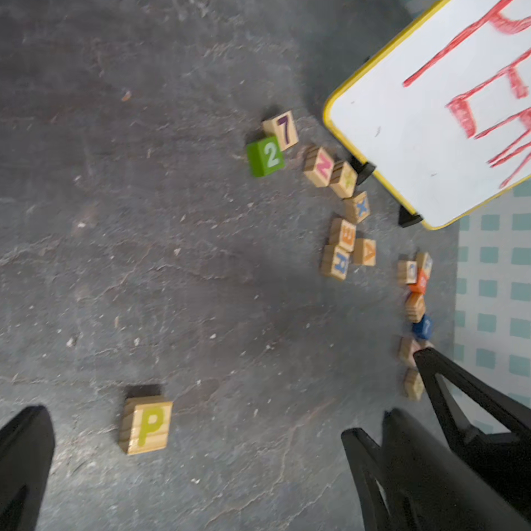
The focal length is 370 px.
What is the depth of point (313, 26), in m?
0.415
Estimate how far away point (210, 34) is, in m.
0.315
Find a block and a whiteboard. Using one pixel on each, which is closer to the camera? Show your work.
Block: pixel (147, 412), depth ≈ 25.1 cm
Whiteboard: pixel (521, 67), depth ≈ 37.6 cm
Comparison: 25.1 < 37.6
Closer to the camera: block
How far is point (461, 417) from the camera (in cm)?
23.6
